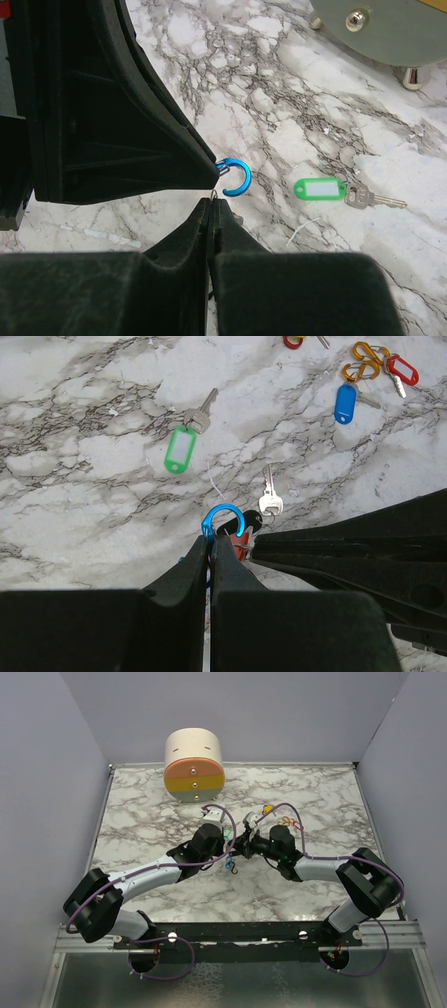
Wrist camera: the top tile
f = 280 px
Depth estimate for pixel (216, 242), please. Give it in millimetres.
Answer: 86
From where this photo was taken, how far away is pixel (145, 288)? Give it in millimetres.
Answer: 34
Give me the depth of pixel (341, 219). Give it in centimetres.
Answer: 24.9
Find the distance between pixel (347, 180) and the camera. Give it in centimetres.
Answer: 26.6
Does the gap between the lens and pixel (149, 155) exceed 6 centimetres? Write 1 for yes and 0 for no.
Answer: 1
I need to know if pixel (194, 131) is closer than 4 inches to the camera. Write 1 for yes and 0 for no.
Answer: 0
